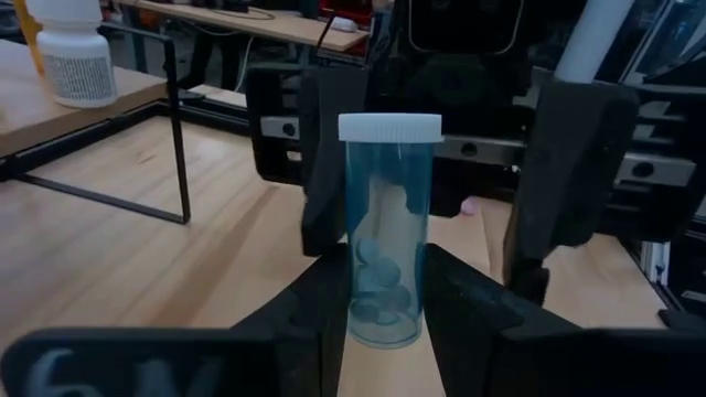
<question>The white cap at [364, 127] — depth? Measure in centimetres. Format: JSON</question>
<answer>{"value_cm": 9}</answer>
